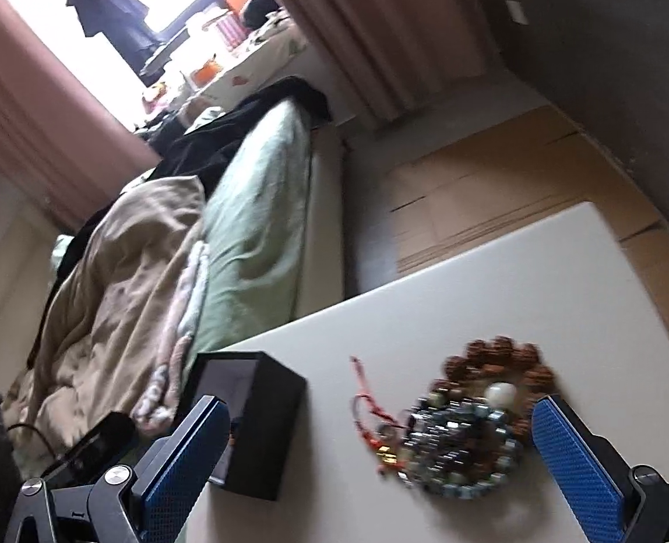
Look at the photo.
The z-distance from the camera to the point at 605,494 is 2.0 inches.
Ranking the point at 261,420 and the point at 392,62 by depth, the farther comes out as the point at 392,62.
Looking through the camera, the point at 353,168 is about 58.6 inches away.
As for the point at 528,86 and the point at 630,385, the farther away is the point at 528,86.
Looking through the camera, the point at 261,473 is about 9.8 inches away.
